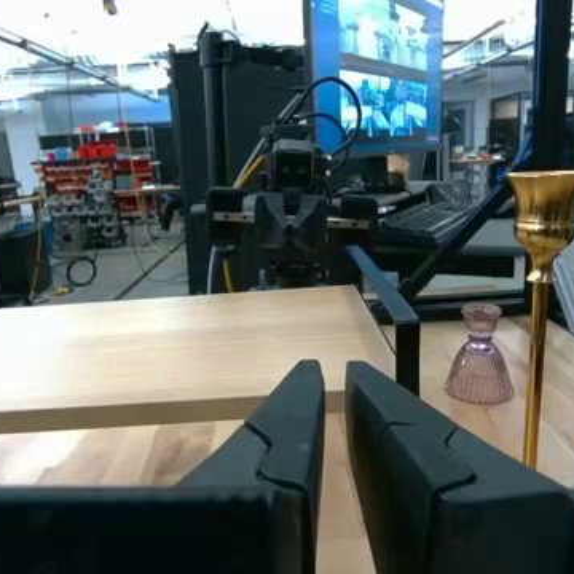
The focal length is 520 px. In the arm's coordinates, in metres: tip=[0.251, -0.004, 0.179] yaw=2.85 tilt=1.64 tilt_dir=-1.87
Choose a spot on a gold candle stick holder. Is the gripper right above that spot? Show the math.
Gold candle stick holder: at (546, 190)
Spot straight below the gripper: below the image
Error right in the image ≈ 0.111 m
Error up in the image ≈ 0.139 m
Image right, in the arm's axes = (cos(yaw), sin(yaw)) = (cos(2.85), sin(2.85)) = (-0.958, 0.287)
Image up, in the arm's axes = (-sin(yaw), cos(yaw)) = (-0.287, -0.958)
Move = error right · image right + error up · image up = 0.111 · (-0.958, 0.287) + 0.139 · (-0.287, -0.958) = (-0.146, -0.101) m
Target = tip + move = (0.251, -0.004) + (-0.146, -0.101) = (0.105, -0.105) m
Distance to move = √((-0.146)² + (-0.101)²) = 0.178 m
Lined up (within 0.02 m)? 0.178 ≥ 0.02, so no
